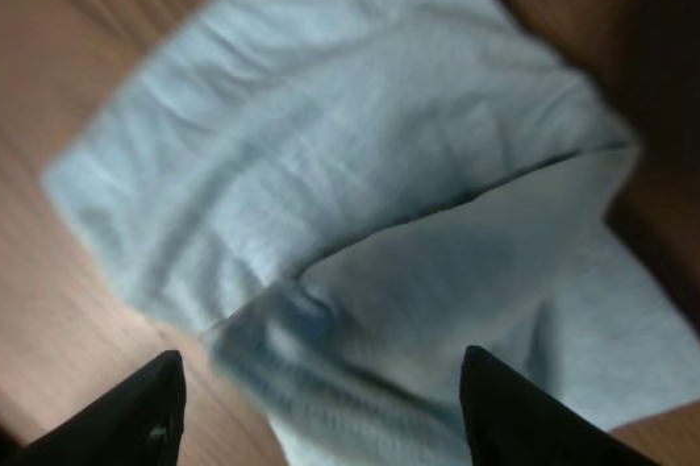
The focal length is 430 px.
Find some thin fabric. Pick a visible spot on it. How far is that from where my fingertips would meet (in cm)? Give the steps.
Where the fingertips would meet: pixel (318, 384), depth ≈ 9.5 cm
Thin fabric: pixel (333, 187), depth ≈ 17.4 cm
Ahead = object depth − fingertip depth = 17.4 − 9.5 = 7.9 cm
Right of the fingertips ≈ 0.6 cm
Down from the fingertips ≈ -5.1 cm
Distance = √(ahead² + right² + down²) = √(7.9² + 0.6² + (-5.1)²) = 9.4 cm
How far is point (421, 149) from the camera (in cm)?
16.6
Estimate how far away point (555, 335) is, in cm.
16.5
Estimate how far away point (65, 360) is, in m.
0.21
